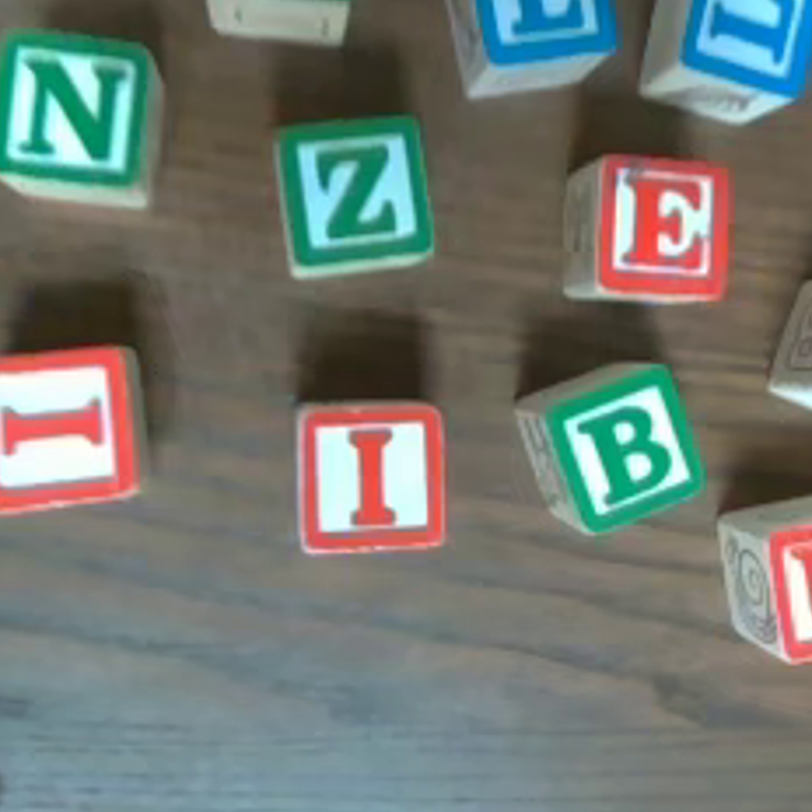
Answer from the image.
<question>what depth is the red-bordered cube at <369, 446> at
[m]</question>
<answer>0.238</answer>
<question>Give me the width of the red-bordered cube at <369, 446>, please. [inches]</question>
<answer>1.2</answer>
